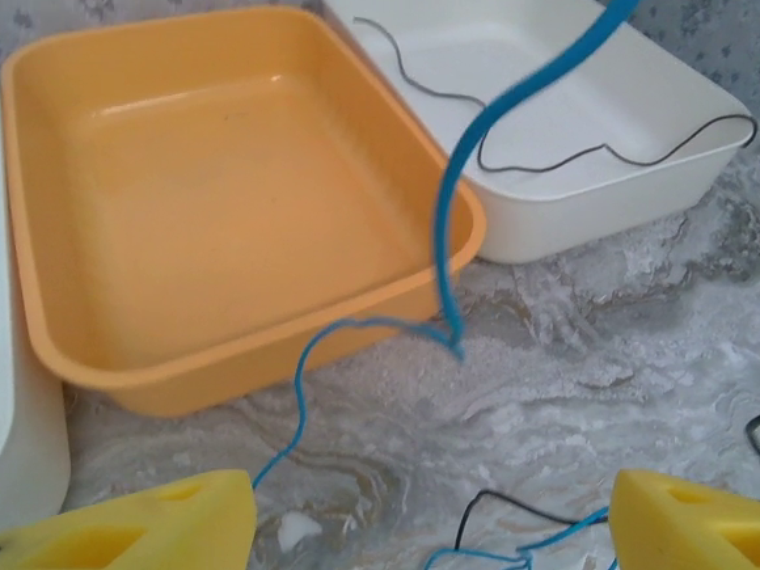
L/R offset to the orange tray at (236, 186): 6 inches left
claw tip to the white tray at (628, 209) distance: 13 inches
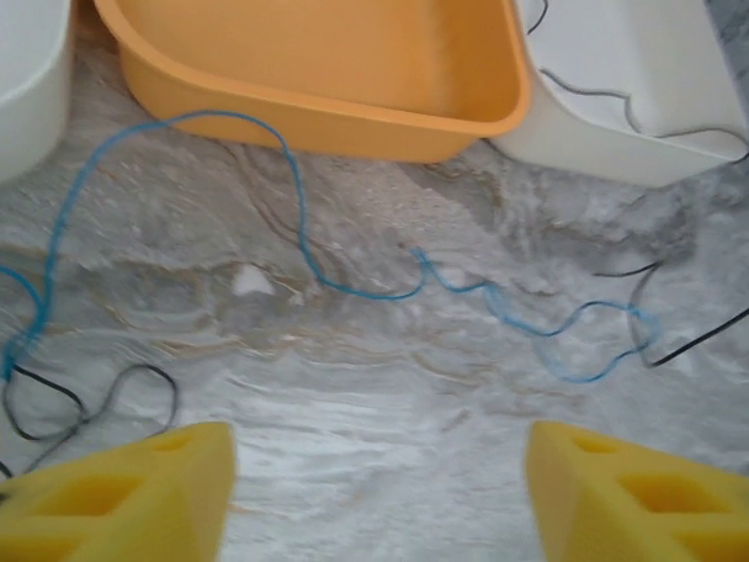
L/R offset to the orange tray at (317, 105): 1 inch left
